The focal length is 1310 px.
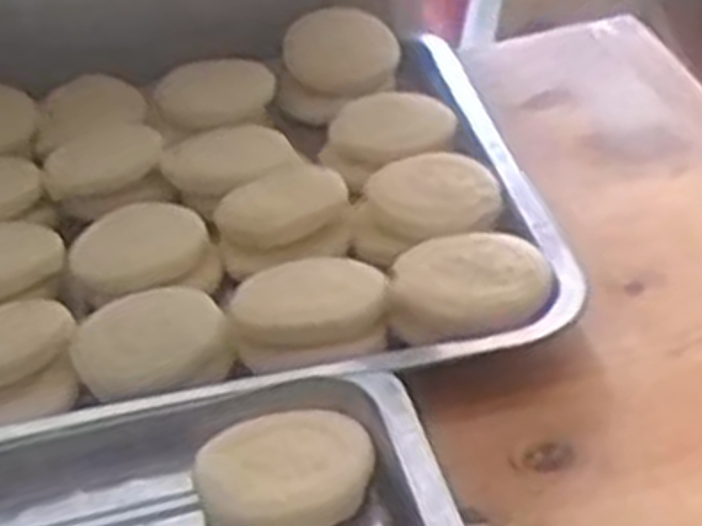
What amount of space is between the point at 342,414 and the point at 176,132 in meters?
0.28

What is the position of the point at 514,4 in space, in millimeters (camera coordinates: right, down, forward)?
(265, -420, 2215)

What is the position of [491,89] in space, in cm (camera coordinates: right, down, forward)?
(8.3, -10.3, 80.5)

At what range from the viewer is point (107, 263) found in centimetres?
63.4

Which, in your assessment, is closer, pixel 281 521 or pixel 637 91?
pixel 281 521

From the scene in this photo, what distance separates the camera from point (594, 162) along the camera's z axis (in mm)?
730

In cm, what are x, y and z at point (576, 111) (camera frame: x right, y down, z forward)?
(13.0, -8.7, 78.0)

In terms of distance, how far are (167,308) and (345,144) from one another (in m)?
0.16

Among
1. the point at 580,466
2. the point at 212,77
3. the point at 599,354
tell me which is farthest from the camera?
the point at 212,77

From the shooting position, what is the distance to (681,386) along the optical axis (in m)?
0.57

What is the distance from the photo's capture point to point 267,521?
0.48 metres

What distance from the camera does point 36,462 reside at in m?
0.53

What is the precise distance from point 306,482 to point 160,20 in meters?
0.56

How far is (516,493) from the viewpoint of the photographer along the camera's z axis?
527 millimetres

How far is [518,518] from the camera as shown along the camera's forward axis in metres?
0.52

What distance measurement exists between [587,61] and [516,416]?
340 millimetres

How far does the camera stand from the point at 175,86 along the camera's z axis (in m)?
0.78

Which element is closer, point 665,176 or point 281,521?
point 281,521

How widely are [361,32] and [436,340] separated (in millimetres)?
299

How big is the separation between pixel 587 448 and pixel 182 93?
351 millimetres

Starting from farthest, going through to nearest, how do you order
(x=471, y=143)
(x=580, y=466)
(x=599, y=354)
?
(x=471, y=143) → (x=599, y=354) → (x=580, y=466)

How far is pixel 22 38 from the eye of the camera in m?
0.94
